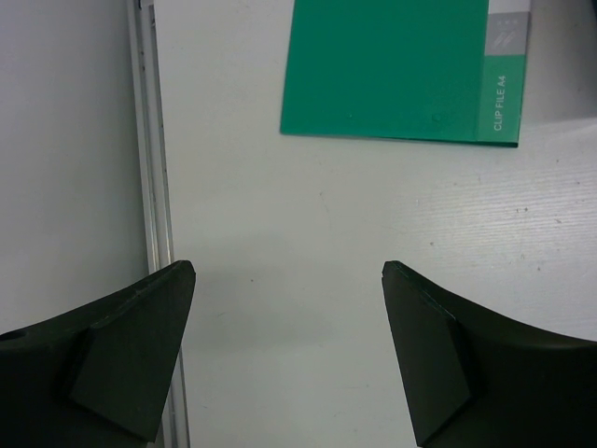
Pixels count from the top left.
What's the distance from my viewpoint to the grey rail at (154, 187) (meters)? 0.444 meters.
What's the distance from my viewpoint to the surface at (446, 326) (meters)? 0.084 meters.
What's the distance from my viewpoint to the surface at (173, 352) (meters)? 0.128 meters.
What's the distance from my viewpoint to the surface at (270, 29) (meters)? 0.404 meters.
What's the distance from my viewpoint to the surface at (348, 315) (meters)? 0.378 meters.
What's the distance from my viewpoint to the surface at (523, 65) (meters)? 0.340 meters.
